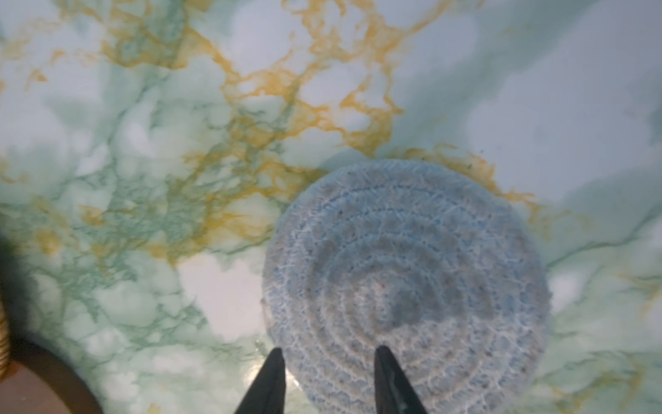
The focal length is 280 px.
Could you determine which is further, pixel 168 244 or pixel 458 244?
pixel 168 244

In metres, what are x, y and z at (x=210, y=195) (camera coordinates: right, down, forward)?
(-0.050, -0.005, 0.117)

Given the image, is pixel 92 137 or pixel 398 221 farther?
pixel 92 137

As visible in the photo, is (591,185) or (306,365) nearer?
(591,185)

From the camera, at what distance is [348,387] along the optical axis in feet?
0.40

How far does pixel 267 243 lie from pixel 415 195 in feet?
0.20

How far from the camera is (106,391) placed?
15.9cm

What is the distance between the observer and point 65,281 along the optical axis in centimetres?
14.7

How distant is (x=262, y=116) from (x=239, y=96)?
0.01m

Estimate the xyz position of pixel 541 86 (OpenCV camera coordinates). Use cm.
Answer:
(6.4, -3.5, 8.5)

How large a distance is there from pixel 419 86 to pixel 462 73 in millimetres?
13

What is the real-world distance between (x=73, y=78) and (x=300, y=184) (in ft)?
0.36

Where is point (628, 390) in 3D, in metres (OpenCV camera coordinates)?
(0.105, 0.061, 0.101)

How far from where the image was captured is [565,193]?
0.298 ft

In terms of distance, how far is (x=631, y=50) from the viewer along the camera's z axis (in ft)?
0.26

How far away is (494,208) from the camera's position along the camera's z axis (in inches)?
3.70

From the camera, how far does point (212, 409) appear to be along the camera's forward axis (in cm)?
14.4

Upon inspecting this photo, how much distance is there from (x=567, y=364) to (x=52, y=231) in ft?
0.76

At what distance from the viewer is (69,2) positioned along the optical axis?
11.1 centimetres

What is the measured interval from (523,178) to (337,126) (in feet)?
0.21

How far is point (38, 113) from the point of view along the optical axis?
12.7cm
